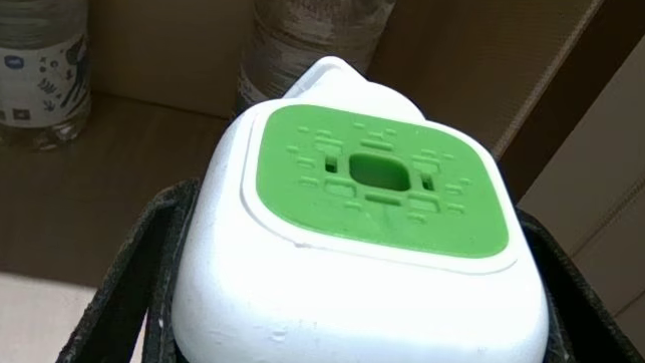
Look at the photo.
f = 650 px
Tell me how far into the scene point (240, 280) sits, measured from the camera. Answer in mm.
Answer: About 74 mm.
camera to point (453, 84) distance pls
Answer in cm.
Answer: About 30.3 cm.
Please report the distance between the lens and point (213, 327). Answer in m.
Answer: About 0.074 m.
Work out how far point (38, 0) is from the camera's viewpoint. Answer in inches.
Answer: About 12.0 in.
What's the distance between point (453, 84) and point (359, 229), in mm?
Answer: About 235 mm.
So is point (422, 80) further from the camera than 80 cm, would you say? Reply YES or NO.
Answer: NO.
